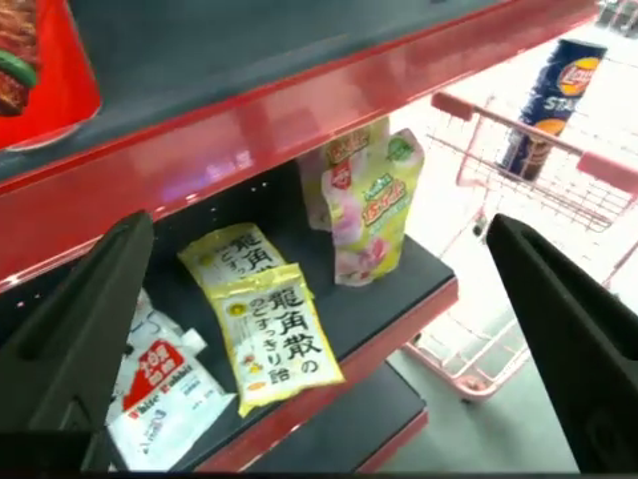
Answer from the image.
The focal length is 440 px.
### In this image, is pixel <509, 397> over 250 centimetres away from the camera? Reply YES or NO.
NO.

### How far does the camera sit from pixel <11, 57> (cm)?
Approx. 15.8 centimetres.

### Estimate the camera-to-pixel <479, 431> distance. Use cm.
Approx. 102.8 centimetres.

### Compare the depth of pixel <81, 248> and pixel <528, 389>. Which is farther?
Pixel <528, 389>.

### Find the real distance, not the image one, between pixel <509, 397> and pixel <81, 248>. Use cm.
Approx. 113.0 centimetres.

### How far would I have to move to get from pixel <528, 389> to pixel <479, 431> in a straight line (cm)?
Approx. 18.2 centimetres.

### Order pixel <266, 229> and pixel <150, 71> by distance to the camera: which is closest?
Pixel <150, 71>.

